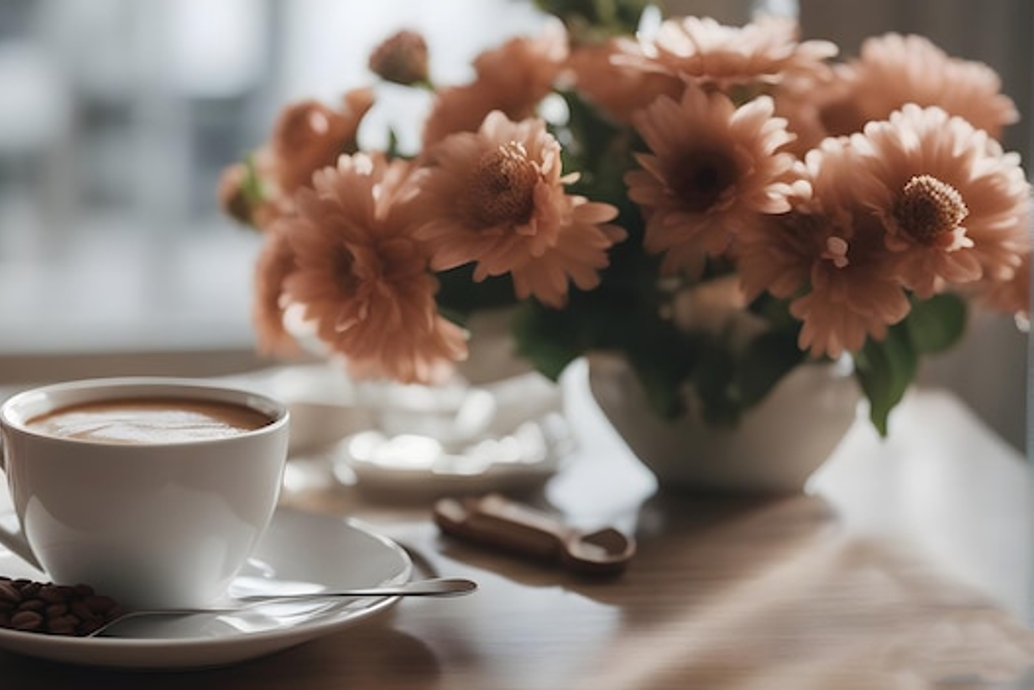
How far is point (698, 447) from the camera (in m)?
0.925
